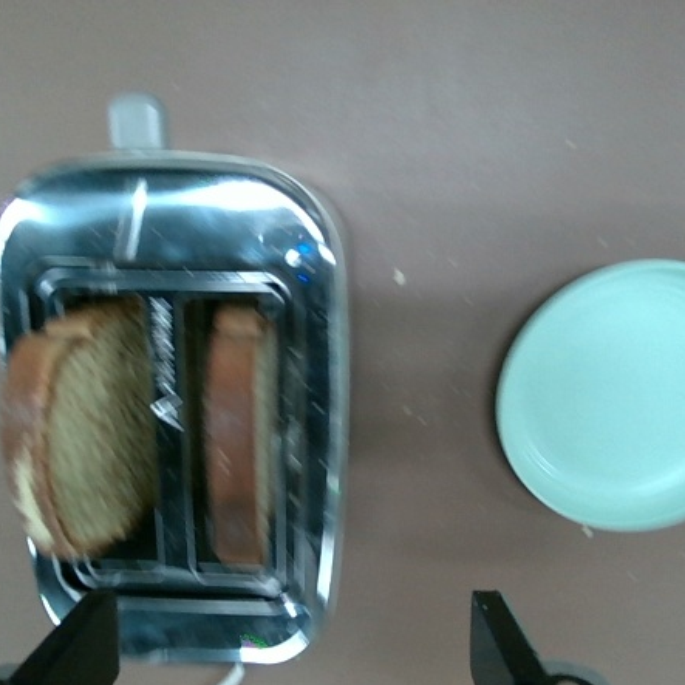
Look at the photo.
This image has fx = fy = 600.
Turning the photo upside down by spinning it 180 degrees, on which side would the plate at (644, 379) appear, left or right?

left

To push the plate at (644, 379) off the nearer of the photo's left and right edges, which side of it do I poke, right or left?

left

